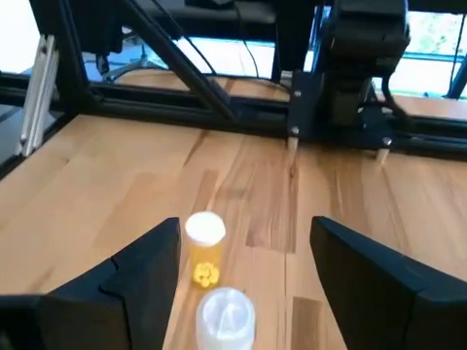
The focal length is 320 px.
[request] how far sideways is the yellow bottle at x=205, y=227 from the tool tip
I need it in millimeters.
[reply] 21 millimeters left or so.
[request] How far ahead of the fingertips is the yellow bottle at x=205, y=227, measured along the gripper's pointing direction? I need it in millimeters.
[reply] It's 91 millimeters.
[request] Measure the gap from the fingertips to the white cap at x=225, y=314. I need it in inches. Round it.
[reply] My estimate: 3 inches.
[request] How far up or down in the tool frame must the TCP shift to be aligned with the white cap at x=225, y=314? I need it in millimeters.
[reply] It's 71 millimeters down.
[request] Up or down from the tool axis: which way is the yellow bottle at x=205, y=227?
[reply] The gripper should go down.
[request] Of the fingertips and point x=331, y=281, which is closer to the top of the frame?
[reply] The fingertips are closer to the top edge than point x=331, y=281.
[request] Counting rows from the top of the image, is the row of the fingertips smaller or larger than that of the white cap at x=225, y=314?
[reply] The row number is smaller for the fingertips.
